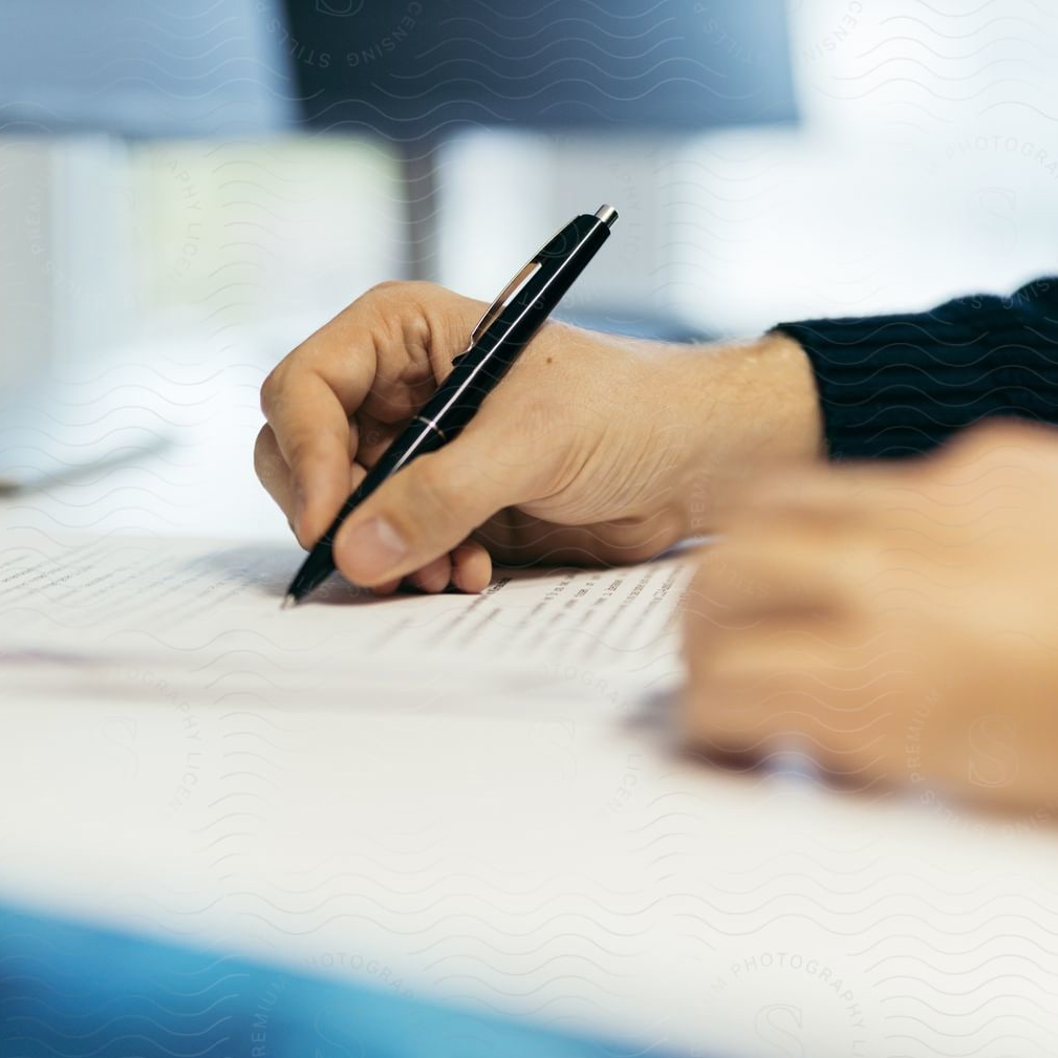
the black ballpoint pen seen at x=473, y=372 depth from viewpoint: 17.5 in.
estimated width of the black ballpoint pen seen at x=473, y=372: 0.5 in.
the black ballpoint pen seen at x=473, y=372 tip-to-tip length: 5.2 in.
